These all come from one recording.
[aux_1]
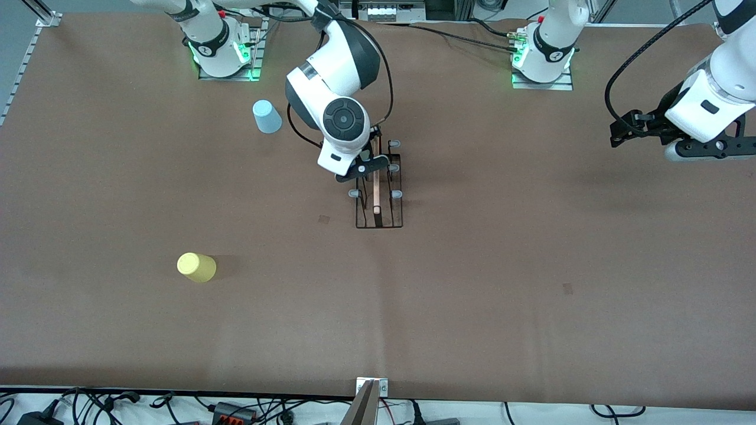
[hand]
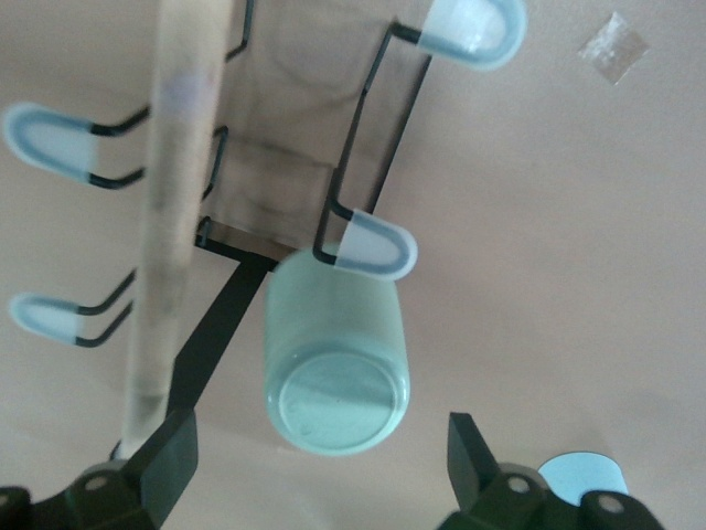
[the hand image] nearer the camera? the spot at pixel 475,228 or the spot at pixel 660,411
The spot at pixel 475,228
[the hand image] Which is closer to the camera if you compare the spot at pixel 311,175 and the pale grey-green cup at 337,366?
The pale grey-green cup at 337,366
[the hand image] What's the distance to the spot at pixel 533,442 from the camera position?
38.3 centimeters
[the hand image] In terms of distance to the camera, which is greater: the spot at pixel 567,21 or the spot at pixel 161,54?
The spot at pixel 567,21
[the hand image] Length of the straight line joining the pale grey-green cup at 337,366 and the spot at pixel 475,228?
16.4 centimeters
